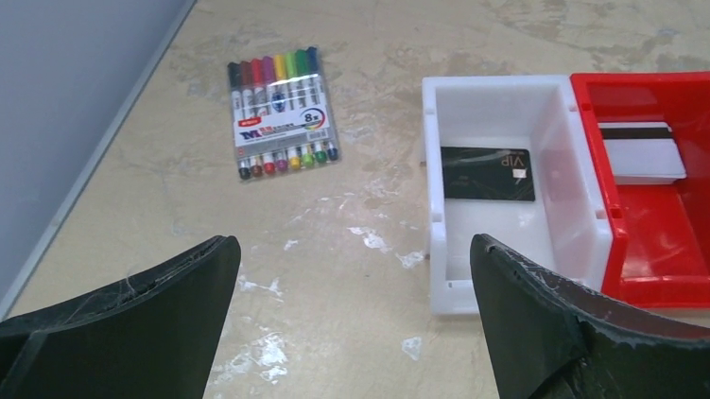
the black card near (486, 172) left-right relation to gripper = right
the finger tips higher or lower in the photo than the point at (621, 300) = higher
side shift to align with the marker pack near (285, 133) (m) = 0.077 to the left
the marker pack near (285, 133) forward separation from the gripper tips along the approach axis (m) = 0.214
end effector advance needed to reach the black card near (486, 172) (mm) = 172
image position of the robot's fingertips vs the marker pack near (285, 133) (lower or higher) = lower
